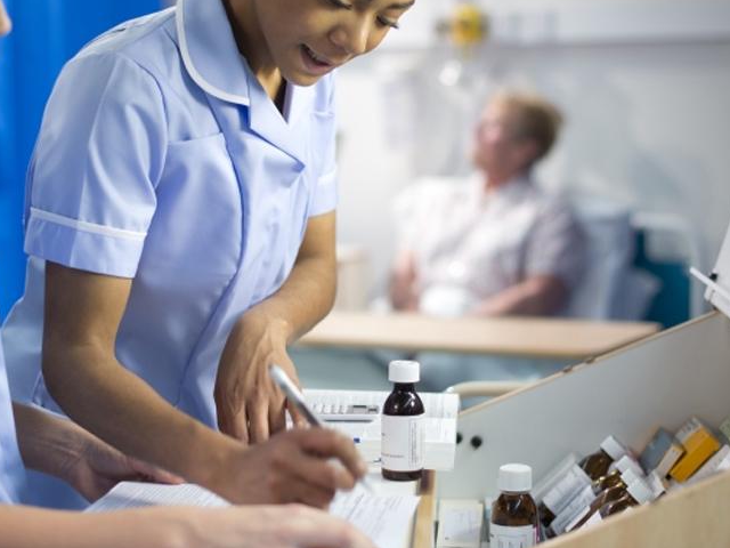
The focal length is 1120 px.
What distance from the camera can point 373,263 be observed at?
552 centimetres

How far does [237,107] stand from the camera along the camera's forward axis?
151 cm

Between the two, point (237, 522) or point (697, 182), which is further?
point (697, 182)

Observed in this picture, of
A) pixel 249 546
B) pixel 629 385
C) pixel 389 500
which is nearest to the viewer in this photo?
pixel 249 546

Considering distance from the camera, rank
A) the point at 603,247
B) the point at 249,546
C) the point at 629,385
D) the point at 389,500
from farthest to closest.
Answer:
the point at 603,247 → the point at 629,385 → the point at 389,500 → the point at 249,546

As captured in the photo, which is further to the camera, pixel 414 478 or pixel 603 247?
pixel 603 247

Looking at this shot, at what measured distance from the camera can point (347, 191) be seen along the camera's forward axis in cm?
546

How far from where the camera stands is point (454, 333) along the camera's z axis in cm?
388

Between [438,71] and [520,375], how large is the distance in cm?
182

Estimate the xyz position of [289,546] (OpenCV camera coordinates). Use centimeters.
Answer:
(-7, 25, 103)

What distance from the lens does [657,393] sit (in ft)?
5.74

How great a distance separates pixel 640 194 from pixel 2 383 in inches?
166

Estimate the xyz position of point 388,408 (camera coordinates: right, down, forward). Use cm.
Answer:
(3, 17, 147)

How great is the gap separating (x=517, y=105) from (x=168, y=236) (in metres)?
3.67

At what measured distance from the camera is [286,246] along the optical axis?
1650 mm

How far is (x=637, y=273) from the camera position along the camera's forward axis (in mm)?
4881

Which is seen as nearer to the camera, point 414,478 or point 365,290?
point 414,478

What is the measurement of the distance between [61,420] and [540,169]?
389 centimetres

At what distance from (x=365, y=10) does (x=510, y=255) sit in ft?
11.4

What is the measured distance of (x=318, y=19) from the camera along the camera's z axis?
1.37 meters

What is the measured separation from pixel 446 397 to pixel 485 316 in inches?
118

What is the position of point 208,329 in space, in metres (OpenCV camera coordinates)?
(-0.22, 0.08, 1.55)

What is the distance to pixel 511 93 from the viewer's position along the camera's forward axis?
16.7 feet
